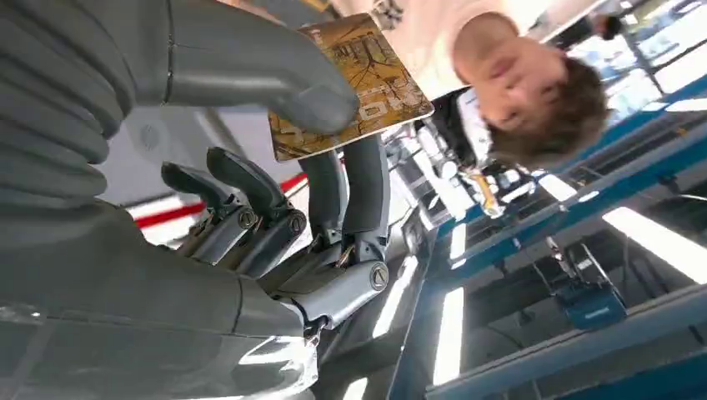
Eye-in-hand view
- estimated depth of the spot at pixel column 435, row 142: 186.2 centimetres
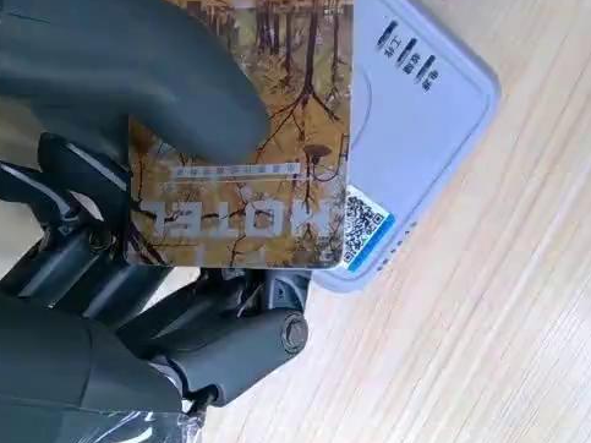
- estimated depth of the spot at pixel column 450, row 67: 15.9 centimetres
